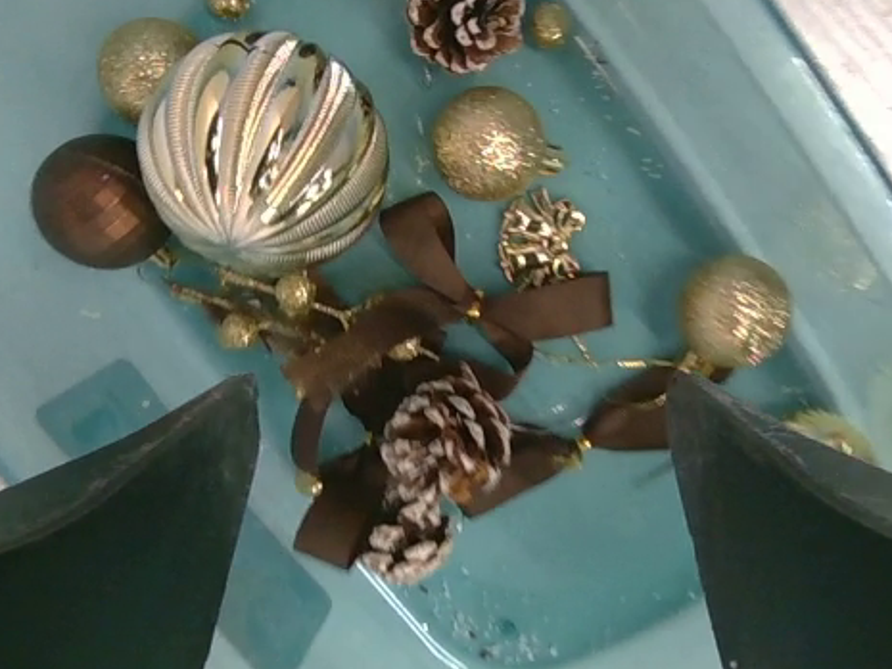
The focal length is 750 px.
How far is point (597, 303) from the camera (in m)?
0.264
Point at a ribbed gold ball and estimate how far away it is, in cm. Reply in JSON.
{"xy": [263, 150], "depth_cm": 21.4}
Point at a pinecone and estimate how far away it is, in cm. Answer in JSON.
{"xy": [442, 438], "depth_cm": 25.3}
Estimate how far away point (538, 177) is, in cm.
27.0
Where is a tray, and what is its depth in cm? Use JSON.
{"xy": [657, 102], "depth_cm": 26.1}
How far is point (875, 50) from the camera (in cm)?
25.1
